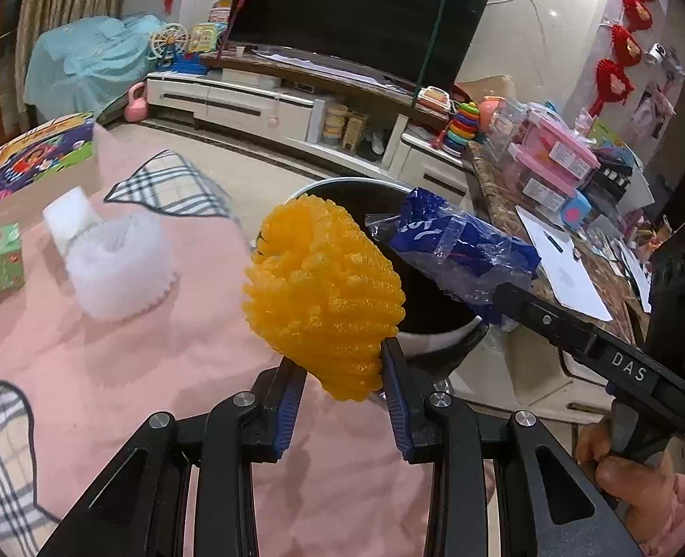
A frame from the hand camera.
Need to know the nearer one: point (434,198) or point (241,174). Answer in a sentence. Looking at point (434,198) and point (241,174), the camera sits closer to point (434,198).
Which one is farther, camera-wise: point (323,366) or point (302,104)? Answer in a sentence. Checking point (323,366) against point (302,104), the farther from the camera turns out to be point (302,104).
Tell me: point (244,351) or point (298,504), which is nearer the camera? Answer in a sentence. When point (244,351) and point (298,504) are compared by distance to the camera, the closer is point (298,504).
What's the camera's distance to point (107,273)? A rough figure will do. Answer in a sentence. The estimated depth of point (107,273) from the camera is 13 centimeters.
